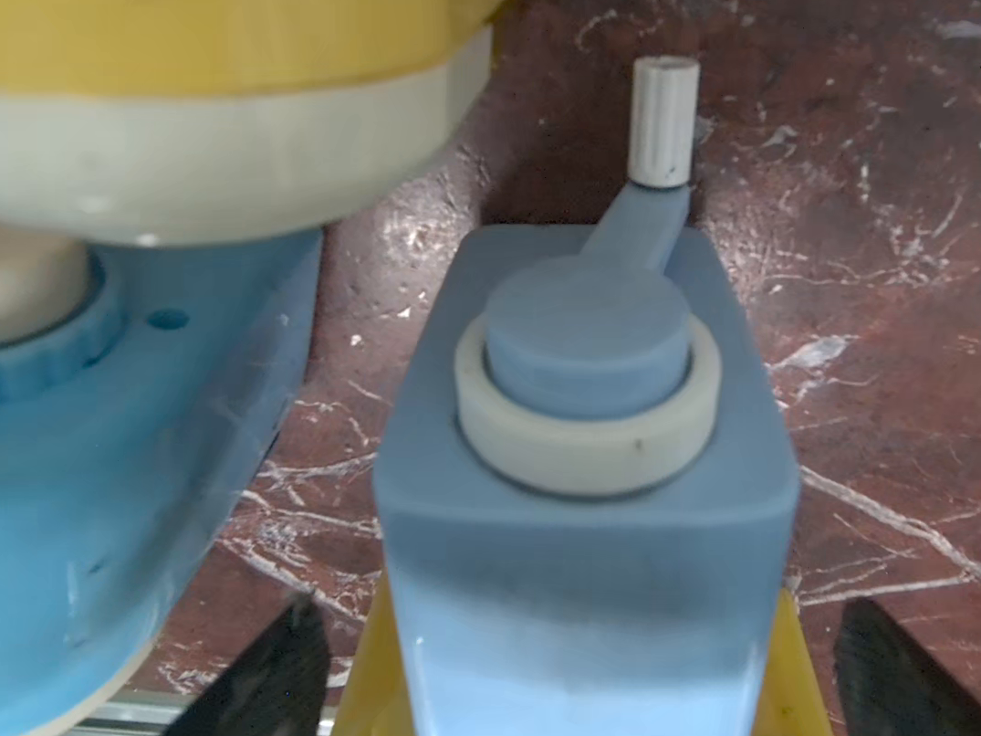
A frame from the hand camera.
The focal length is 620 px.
What's the left-right and up-down distance between where the gripper is pointing and the light blue pencil sharpener at (588,499)?
[a] 0.1 cm to the right, 3.5 cm down
[b] 0.1 cm to the right, 3.5 cm up
-> [b] 0.1 cm to the right, 3.5 cm up
Tell me the distance from the camera to the light blue pencil sharpener at (588,499).
[a] 7.2 cm
[b] 10.3 cm
-> [a] 7.2 cm
